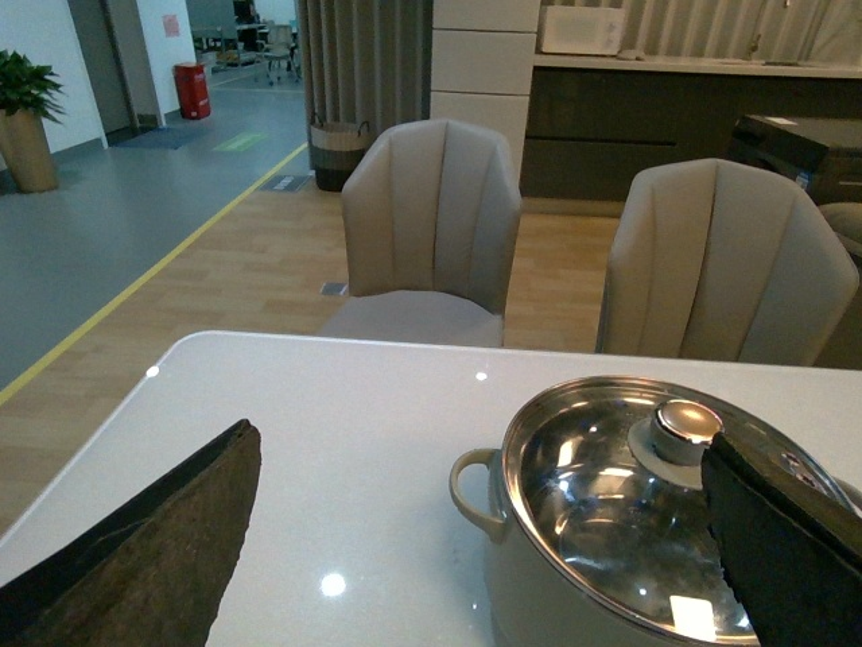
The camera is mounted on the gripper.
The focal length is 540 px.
Which direction, left or right, aligns the end effector with the pot at [566, 566]?
Right
Depth reading at the pot at [566, 566]?
12.8 inches
